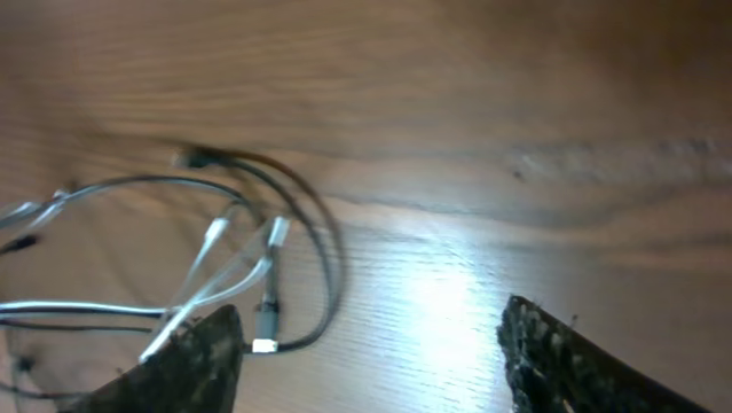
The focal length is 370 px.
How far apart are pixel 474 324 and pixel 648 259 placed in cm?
8.8

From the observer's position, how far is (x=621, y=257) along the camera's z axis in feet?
0.553

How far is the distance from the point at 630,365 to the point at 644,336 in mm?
17

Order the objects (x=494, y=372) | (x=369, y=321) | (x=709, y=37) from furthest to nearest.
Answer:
(x=369, y=321), (x=494, y=372), (x=709, y=37)

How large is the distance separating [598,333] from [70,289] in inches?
18.42

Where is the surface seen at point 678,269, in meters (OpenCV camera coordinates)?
(0.135, 0.027, 0.161)

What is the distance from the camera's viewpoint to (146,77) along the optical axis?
0.251 meters

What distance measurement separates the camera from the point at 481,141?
0.177m

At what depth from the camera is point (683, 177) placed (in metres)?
0.151

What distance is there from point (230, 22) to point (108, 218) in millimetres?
213

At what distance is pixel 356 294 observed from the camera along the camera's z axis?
0.234 meters

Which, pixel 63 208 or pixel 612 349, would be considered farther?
pixel 63 208

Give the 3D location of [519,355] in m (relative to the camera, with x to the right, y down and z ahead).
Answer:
(0.035, 0.034, 0.084)

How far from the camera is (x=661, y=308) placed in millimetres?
168

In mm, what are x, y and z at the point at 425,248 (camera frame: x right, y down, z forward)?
(33, 23, 206)

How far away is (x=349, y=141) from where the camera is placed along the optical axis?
205 mm

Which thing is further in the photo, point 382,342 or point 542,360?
point 382,342

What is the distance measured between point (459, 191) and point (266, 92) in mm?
124

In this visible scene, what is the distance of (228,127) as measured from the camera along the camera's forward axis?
0.772ft

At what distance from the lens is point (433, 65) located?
6.92 inches

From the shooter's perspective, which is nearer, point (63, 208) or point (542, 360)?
point (542, 360)

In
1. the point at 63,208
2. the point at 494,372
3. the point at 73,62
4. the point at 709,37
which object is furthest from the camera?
the point at 63,208

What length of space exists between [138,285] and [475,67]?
1.077ft
